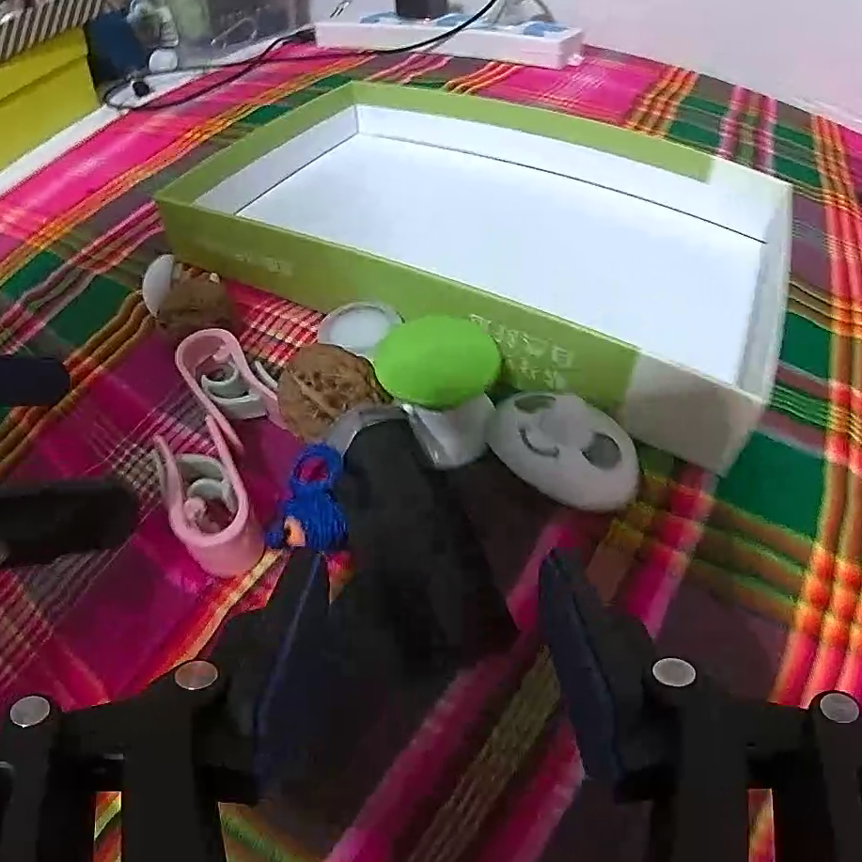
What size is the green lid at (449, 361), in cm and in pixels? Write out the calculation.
Real size ~ 3.4 cm
Endpoints: (373, 361), (500, 361)
Size in pixels = 500 - 373 = 127 px
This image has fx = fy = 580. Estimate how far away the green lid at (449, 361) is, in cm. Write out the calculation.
Distance = focal length * real size / size in pixels = 580 * 3.4 / 127 = 15.5 cm
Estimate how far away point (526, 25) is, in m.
0.427
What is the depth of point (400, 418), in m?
0.145
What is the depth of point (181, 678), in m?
0.073
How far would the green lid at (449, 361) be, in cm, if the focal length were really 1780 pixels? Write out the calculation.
Distance = focal length * real size / size in pixels = 1780 * 3.4 / 127 = 47.7 cm
